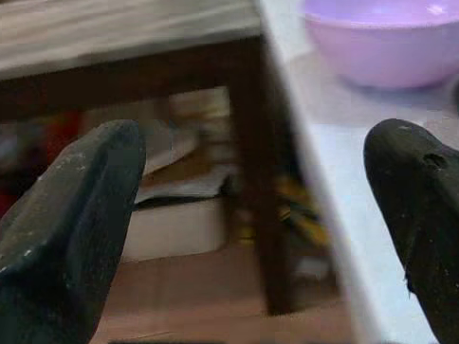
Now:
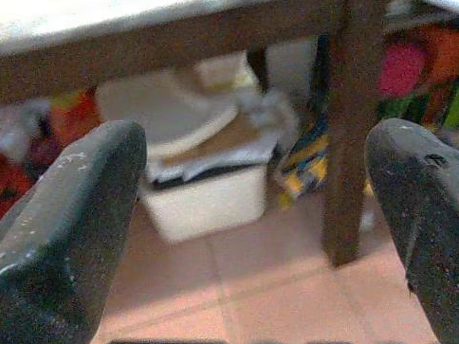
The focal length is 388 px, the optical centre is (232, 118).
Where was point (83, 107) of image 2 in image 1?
[68, 127]
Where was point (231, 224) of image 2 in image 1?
[187, 252]
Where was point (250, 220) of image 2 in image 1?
[207, 251]
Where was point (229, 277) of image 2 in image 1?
[170, 305]
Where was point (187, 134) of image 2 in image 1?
hidden
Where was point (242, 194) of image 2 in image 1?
[192, 225]
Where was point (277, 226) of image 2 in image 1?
[231, 260]
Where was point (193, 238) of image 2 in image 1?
[151, 261]
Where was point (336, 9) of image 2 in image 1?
[199, 67]
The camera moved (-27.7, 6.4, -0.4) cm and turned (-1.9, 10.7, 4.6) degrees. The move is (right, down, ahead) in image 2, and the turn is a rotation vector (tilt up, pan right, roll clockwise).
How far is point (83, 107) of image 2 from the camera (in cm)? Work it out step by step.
Match in image 1: (68, 127)
Lens distortion: small
With the camera's turn undone = (68, 127) rotated by (1.9, -10.7, -4.6) degrees = (-25, 132)
Disparity in x = -25 − 83 = -108 px
Pixels from centre = -25 − 232 = -257 px
Depth = (focal length × move right − pixels from centre × move ahead) / disparity = (388 × (-27.7) − (-257) × (-0.4)) / (-108) = (-10747.6 − 102.8) / (-108) = -10850.4 / (-108) = 100.5 cm
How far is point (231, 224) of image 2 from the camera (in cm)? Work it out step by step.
Match in image 1: (187, 252)
Lens distortion: small
With the camera's turn undone = (187, 252) rotated by (1.9, -10.7, -4.6) degrees = (123, 249)
Disparity in x = 123 − 231 = -108 px
Pixels from centre = 123 − 232 = -109 px
Depth = (focal length × move right − pixels from centre × move ahead) / disparity = (388 × (-27.7) − (-109) × (-0.4)) / (-108) = (-10747.6 − 43.6) / (-108) = -10791.2 / (-108) = 99.9 cm
